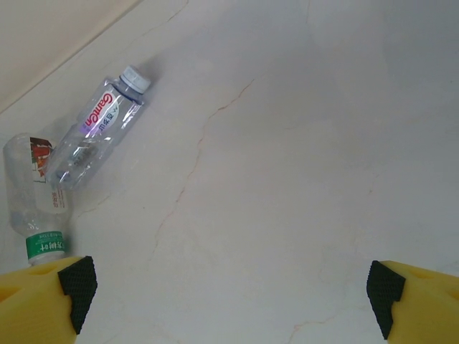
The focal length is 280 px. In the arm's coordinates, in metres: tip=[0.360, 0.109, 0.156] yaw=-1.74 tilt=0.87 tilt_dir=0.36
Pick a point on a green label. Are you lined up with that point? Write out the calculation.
Green label: pixel (50, 241)
Spot straight below the gripper: (328, 258)
Offset right in the image ≈ -0.338 m
Offset up in the image ≈ 0.010 m
Image right, in the arm's axes = (cos(yaw), sin(yaw)) = (cos(-1.74), sin(-1.74)) = (-0.168, -0.986)
Image up, in the arm's axes = (-sin(yaw), cos(yaw)) = (0.986, -0.168)
Move = offset right × image right + offset up × image up = -0.338 × (-0.168, -0.986) + 0.010 × (0.986, -0.168) = (0.067, 0.332) m
New position = tip + move = (0.360, 0.109) + (0.067, 0.332) = (0.427, 0.441) m
Distance to move = √(0.067² + 0.332²) = 0.339 m
Lined up (within 0.02 m)? 0.339 ≥ 0.02, so no
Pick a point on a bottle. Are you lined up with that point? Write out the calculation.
Bottle: pixel (110, 114)
Spot straight below the gripper: (328, 258)
Offset right in the image ≈ -0.221 m
Offset up in the image ≈ 0.155 m
Image right, in the arm's axes = (cos(yaw), sin(yaw)) = (cos(-1.74), sin(-1.74)) = (-0.168, -0.986)
Image up, in the arm's axes = (-sin(yaw), cos(yaw)) = (0.986, -0.168)
Move = offset right × image right + offset up × image up = -0.221 × (-0.168, -0.986) + 0.155 × (0.986, -0.168) = (0.190, 0.192) m
New position = tip + move = (0.360, 0.109) + (0.190, 0.192) = (0.550, 0.301) m
Distance to move = √(0.190² + 0.192²) = 0.270 m
Lined up (within 0.02 m)? 0.270 ≥ 0.02, so no
